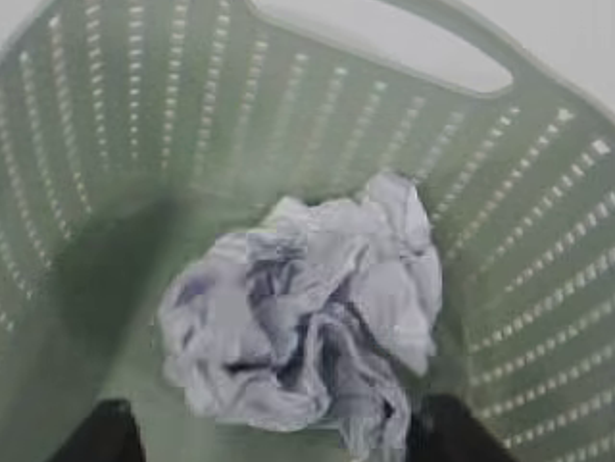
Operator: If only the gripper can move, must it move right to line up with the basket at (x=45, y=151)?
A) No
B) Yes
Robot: A)
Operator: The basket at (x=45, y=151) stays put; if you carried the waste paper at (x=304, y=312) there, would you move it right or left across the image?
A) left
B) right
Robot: A)
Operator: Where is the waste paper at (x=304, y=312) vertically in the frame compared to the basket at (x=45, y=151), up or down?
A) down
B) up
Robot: A)
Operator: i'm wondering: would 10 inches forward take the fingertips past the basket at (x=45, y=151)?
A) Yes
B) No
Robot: A)
